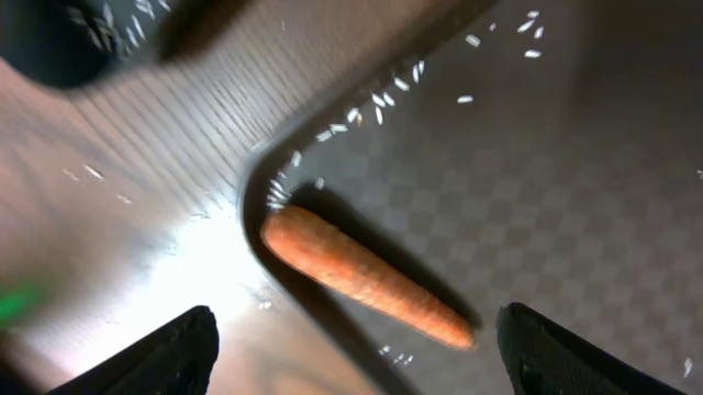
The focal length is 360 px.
- the carrot located at (368, 274) depth value: 17.6 cm
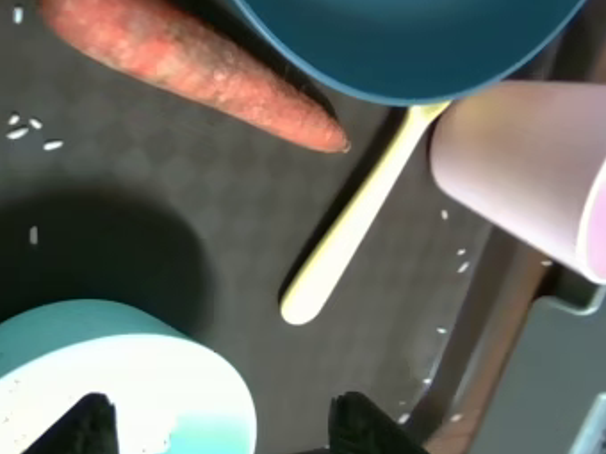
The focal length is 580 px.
- the point at (196, 70) depth value: 17.5 cm
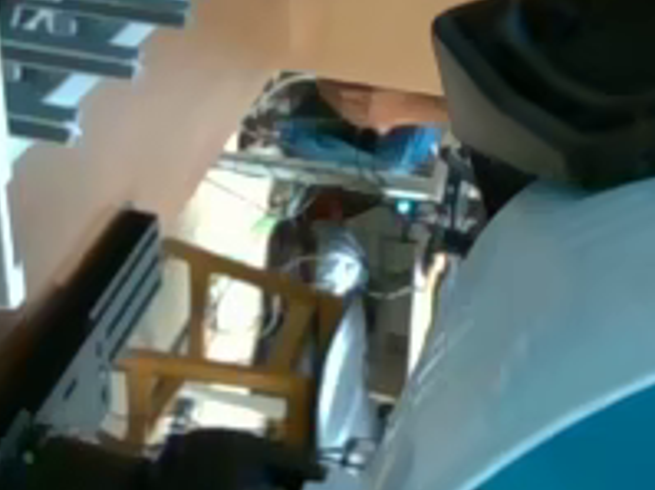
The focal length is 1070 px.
- the point at (106, 4) depth value: 48.4 cm
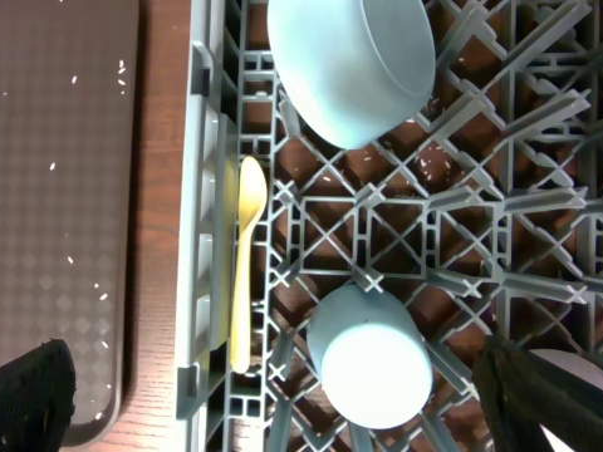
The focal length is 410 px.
- the point at (1, 82) depth value: 33.7 cm
